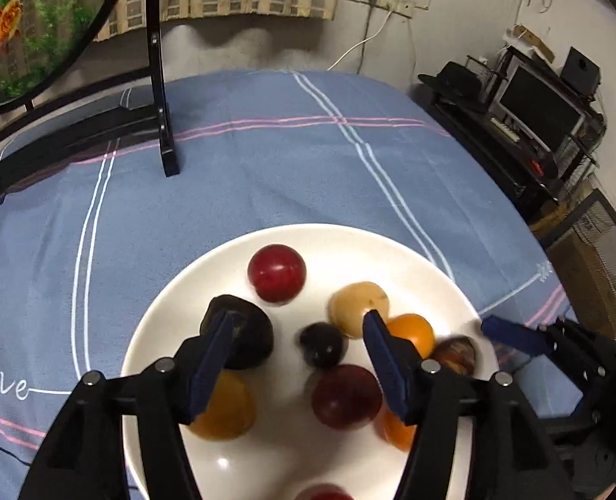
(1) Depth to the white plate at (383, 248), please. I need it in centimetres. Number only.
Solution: 19.7
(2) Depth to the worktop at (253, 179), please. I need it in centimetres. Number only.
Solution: 25.3
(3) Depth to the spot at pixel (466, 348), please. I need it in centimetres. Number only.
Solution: 15.9
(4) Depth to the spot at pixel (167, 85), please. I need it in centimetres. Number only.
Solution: 35.3
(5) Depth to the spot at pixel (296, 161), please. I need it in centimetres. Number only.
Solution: 27.1
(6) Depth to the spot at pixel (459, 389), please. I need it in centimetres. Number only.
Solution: 6.5
